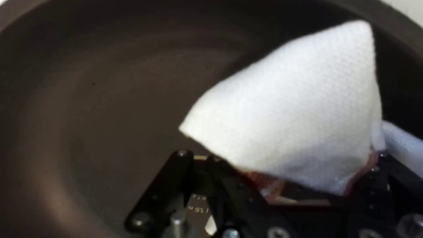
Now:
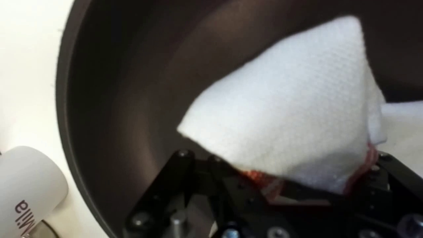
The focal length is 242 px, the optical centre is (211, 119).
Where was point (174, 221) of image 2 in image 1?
on the gripper
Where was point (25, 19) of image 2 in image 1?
out of view
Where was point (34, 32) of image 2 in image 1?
out of view
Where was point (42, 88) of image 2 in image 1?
out of view
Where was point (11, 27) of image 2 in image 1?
out of view
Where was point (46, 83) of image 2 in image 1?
out of view
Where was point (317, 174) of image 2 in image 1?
moved
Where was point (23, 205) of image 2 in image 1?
out of view
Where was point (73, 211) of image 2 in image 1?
out of view
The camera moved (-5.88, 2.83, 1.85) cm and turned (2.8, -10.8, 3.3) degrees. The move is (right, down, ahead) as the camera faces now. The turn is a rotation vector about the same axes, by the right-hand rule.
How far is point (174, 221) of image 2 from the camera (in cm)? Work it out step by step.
Same point in image 1: it moves with the camera, so can't triangulate
Depth ≈ 9.1 cm
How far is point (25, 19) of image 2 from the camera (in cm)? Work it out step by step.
Same point in image 1: out of view, so can't triangulate
Depth ≈ 19.3 cm
